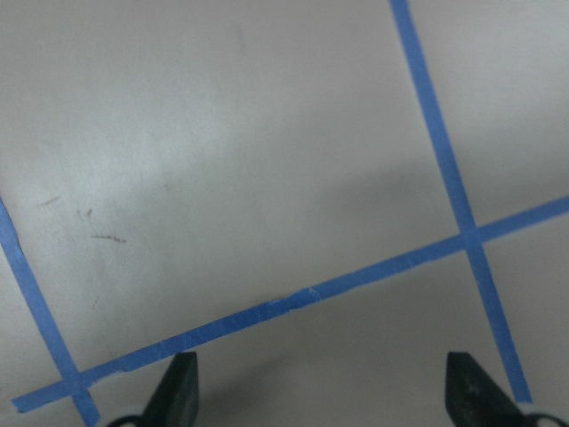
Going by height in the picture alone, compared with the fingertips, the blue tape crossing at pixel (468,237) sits higher.
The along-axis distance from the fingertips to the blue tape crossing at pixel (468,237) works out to 7.8 cm.
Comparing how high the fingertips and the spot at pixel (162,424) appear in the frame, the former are higher.
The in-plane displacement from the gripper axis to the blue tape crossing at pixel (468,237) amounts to 8.9 cm to the right and 3.7 cm up.
